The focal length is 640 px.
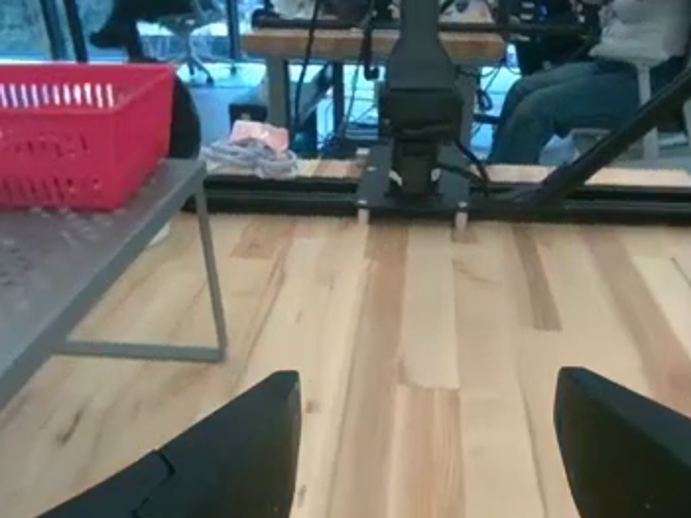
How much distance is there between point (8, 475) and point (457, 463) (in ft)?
0.889

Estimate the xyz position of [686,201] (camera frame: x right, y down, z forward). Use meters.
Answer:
(0.380, -0.064, 0.691)

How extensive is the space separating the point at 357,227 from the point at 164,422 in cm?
33.4

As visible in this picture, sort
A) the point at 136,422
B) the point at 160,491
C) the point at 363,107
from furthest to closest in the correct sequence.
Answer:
the point at 363,107 → the point at 136,422 → the point at 160,491

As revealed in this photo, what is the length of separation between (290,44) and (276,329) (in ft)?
5.284

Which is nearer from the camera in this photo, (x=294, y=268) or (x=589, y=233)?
(x=294, y=268)

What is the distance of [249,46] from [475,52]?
2.279 feet

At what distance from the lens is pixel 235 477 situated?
0.070 metres

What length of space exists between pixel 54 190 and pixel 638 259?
520 mm

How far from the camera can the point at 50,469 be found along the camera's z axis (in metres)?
0.390

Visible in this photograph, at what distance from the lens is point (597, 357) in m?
0.473

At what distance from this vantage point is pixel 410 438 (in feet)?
1.323

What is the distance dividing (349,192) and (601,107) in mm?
1782

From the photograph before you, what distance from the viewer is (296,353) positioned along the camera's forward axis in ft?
1.609

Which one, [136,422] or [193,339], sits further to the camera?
[193,339]

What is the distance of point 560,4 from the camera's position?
2.402m

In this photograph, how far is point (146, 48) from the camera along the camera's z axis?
12.563 feet

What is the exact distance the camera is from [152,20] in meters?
3.653

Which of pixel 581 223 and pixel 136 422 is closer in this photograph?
pixel 136 422

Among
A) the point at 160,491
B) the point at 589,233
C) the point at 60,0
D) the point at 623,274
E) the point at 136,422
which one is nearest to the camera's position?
the point at 160,491

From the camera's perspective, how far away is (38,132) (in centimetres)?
32.9

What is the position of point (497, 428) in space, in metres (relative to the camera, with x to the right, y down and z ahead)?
(0.099, 0.111, 0.408)

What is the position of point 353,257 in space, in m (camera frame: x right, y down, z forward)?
(0.009, -0.001, 0.633)
